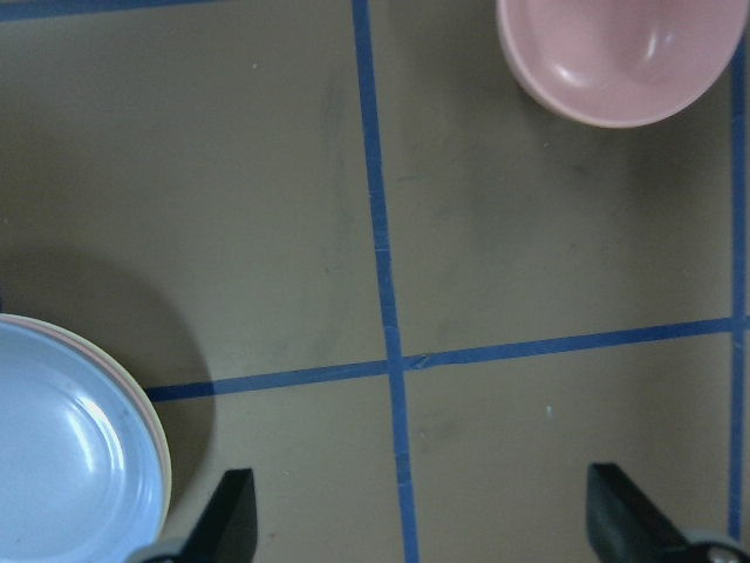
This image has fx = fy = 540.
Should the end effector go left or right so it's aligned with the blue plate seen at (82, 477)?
left
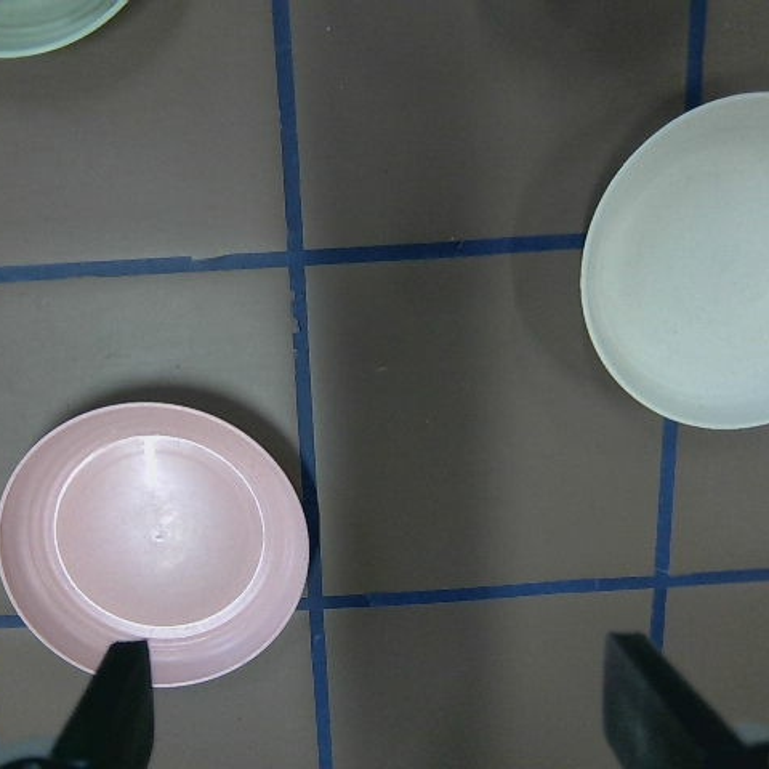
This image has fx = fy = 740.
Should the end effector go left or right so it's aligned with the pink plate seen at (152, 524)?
left
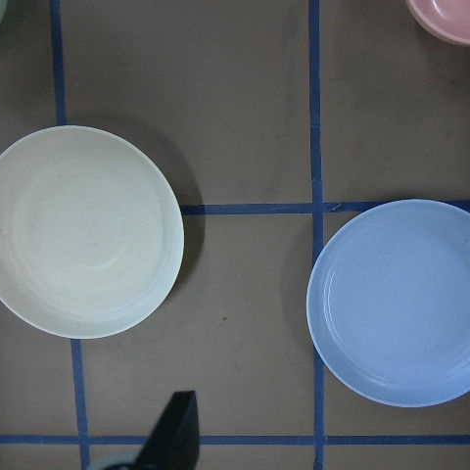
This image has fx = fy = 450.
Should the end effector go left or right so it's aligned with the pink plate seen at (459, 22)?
right
